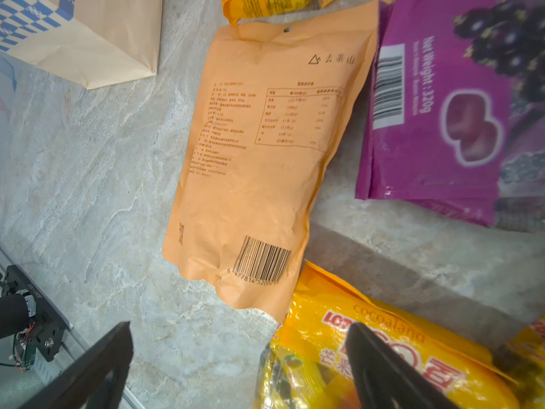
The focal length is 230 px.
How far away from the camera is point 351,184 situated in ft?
0.698

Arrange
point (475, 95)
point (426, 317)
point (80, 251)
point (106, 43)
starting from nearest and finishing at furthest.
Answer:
1. point (475, 95)
2. point (426, 317)
3. point (106, 43)
4. point (80, 251)

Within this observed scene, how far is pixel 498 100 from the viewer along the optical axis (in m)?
0.138

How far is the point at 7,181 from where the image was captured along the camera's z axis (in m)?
0.409

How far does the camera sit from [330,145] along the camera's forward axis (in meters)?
0.193

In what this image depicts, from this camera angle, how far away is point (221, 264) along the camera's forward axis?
19.2 cm

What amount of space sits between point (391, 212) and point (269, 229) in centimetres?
10.2

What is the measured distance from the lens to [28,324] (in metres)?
0.344

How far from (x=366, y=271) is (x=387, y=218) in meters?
0.045

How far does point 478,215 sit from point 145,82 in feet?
1.190

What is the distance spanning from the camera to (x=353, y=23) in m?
0.200

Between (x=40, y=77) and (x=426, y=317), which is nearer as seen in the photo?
(x=426, y=317)

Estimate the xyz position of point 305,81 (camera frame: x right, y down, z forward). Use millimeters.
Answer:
(27, -100, 205)

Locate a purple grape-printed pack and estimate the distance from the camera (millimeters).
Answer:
[443, 116], 144 millimeters

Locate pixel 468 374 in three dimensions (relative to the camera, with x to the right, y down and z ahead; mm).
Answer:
(114, 93, 151)

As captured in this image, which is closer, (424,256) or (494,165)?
(494,165)

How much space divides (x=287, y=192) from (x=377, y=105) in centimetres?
8.1

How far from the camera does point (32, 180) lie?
37.8 cm
